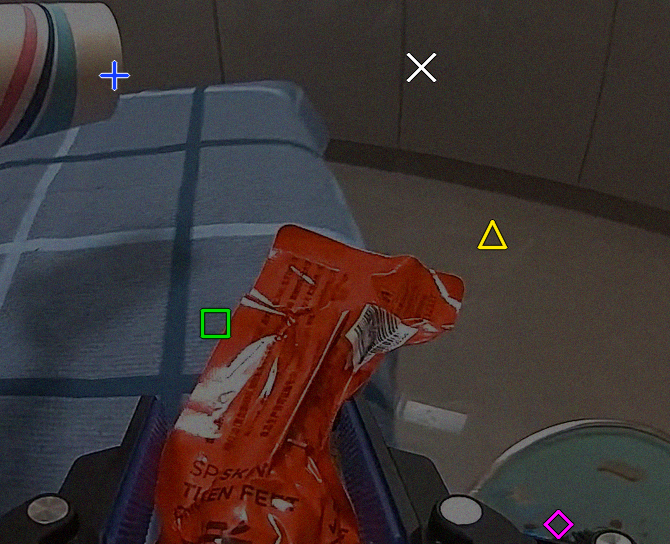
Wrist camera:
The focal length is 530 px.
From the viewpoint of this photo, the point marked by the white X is 105.6cm away.
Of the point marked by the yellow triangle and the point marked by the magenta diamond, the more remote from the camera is the point marked by the yellow triangle.
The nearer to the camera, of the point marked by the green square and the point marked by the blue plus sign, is the point marked by the blue plus sign.
